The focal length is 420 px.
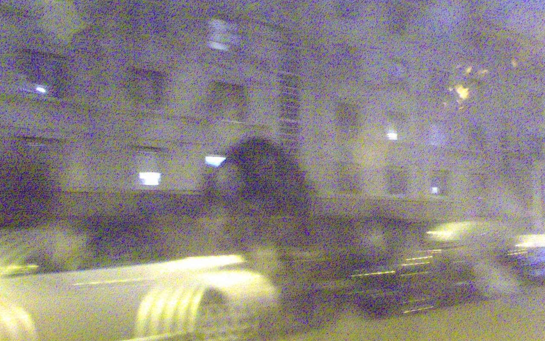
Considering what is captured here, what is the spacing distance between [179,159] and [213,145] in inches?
65.2

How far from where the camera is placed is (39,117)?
620 inches

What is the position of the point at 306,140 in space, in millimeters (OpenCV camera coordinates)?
(1735, -1428, 21337)

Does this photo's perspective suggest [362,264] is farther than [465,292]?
No

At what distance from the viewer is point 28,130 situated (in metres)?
15.6

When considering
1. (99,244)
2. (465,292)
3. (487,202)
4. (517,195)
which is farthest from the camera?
(517,195)

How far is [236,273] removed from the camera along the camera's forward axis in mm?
4672

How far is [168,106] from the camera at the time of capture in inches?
709

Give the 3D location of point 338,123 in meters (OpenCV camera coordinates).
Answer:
(3.54, -2.36, 22.32)

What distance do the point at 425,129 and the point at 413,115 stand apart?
1240mm

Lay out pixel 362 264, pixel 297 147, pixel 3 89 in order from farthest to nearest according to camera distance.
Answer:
pixel 297 147 > pixel 3 89 > pixel 362 264

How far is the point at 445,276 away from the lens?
634 centimetres

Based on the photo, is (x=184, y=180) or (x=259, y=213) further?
(x=184, y=180)

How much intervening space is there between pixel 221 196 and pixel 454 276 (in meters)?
8.06

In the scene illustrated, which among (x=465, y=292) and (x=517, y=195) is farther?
(x=517, y=195)

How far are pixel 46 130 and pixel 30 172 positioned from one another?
201 inches

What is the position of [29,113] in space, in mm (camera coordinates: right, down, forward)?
(-8639, -1932, 15657)

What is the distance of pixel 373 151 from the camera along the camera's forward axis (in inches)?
912

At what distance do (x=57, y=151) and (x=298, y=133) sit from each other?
10.7 metres

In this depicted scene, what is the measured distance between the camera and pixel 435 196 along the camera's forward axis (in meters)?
25.3

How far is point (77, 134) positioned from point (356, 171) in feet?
44.4

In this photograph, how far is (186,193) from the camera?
18.0 m

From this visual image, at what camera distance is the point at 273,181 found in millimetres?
13081
